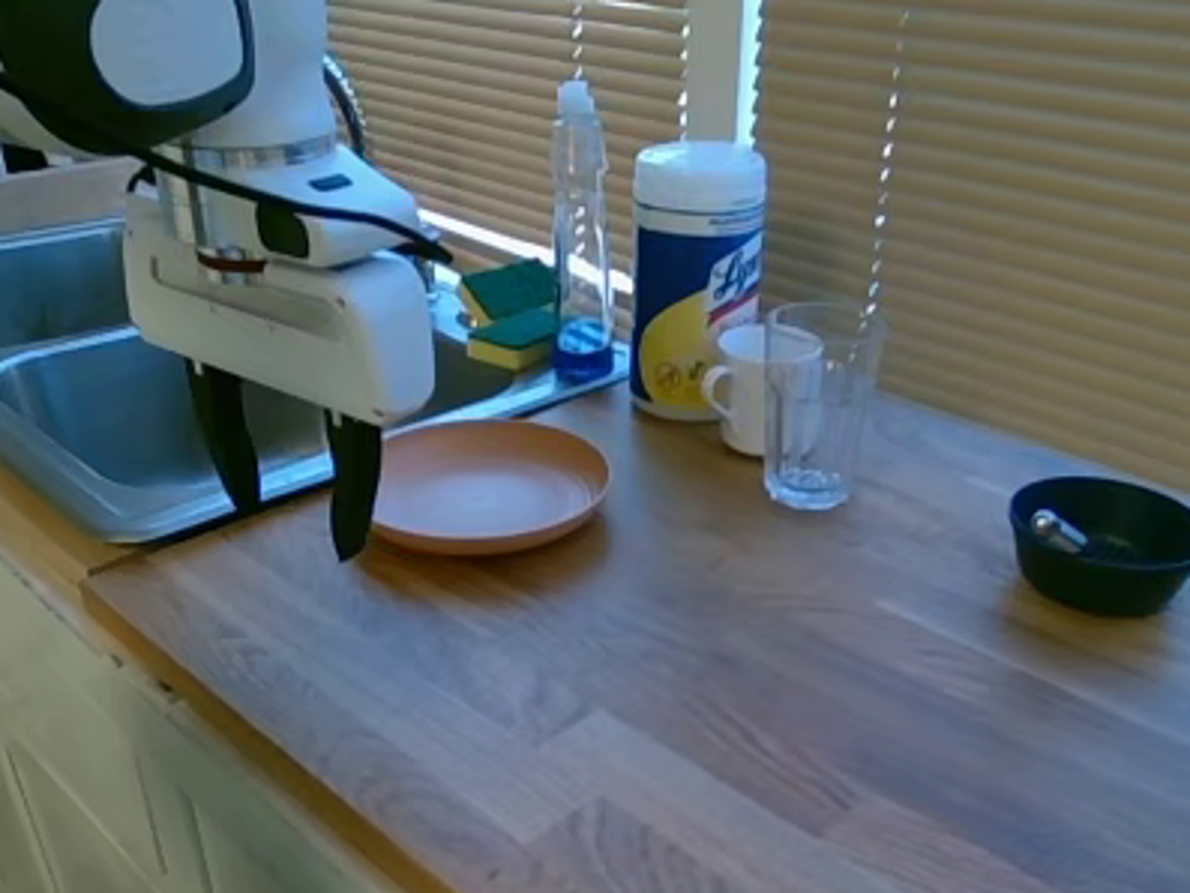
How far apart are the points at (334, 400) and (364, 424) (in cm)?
2.4
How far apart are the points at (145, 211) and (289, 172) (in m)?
0.119
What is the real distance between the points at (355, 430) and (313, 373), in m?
0.036
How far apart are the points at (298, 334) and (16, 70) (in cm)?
17.5
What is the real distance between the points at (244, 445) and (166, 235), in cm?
12.4
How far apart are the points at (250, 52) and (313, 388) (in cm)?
15.9
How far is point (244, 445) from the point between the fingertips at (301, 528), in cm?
5.8
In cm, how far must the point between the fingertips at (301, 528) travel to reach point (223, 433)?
6.8
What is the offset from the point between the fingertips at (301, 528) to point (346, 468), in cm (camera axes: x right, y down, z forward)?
4.0, -2.8, -6.7
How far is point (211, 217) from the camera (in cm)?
54.9
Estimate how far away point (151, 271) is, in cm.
63.4
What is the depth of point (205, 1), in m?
0.464
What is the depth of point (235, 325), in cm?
61.0
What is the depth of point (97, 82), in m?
0.443
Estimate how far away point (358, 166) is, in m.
0.575
